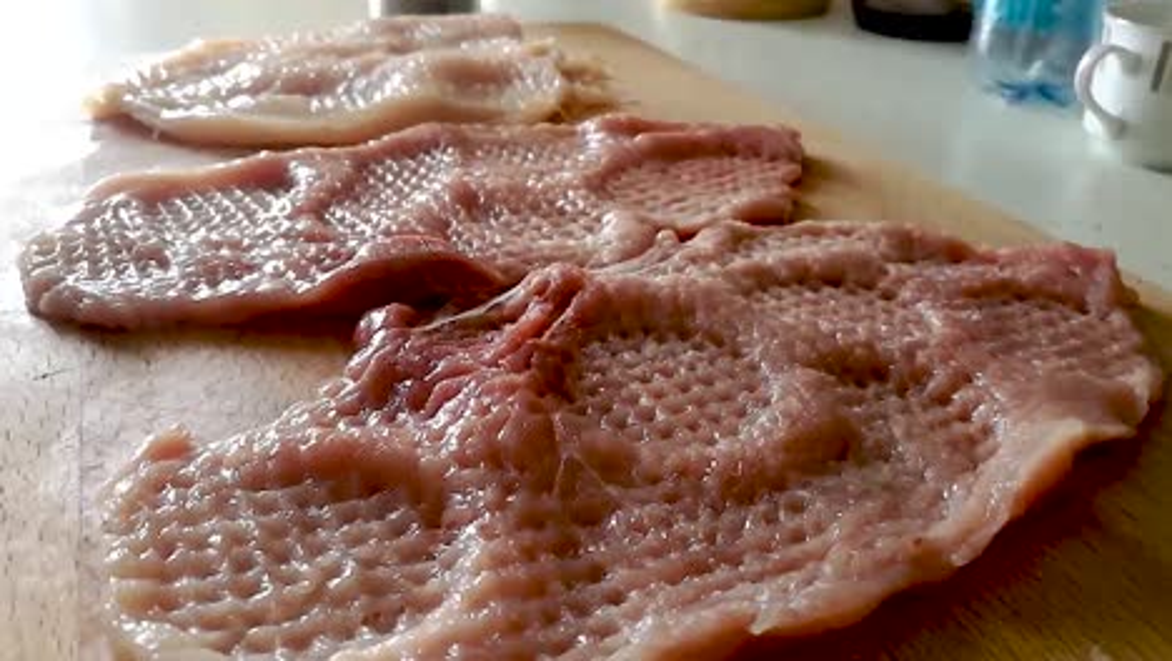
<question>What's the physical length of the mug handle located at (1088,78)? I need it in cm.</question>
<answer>~5.5 cm</answer>
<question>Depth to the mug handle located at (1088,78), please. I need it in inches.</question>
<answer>~50.3 in</answer>
